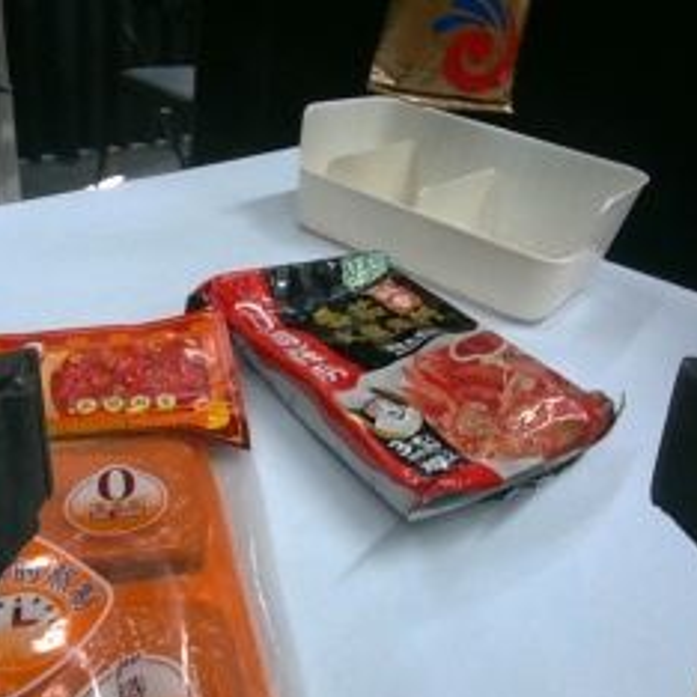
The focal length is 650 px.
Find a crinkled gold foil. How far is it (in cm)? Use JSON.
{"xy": [448, 52], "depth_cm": 41.9}
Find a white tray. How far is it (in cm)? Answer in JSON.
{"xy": [489, 209], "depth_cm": 54.3}
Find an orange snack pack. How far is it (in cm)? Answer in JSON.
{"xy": [135, 379], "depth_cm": 30.3}
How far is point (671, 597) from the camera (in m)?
0.26
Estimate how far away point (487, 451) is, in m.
0.27
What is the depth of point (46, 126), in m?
2.34
